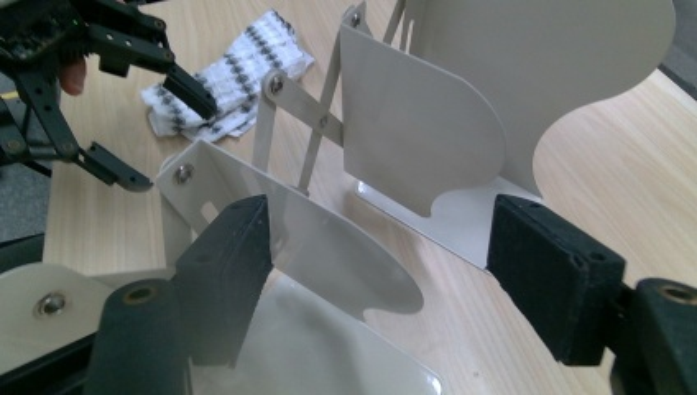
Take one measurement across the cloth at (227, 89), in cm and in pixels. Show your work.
Actual size ≈ 15.4 cm
Edges: (157, 134), (296, 46)
Size in the image = sqrt((296 - 157)^2 + (134 - 46)^2) = 165 px
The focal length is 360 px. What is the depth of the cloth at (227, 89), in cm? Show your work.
Depth = focal length * actual size / size in the image = 360 * 15.4 / 165 = 33.6 cm
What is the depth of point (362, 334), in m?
0.24
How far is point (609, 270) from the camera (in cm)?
6.7
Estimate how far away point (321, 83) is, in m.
0.37
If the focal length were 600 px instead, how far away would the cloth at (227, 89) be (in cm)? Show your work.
Depth = focal length * actual size / size in the image = 600 * 15.4 / 165 = 56.0 cm
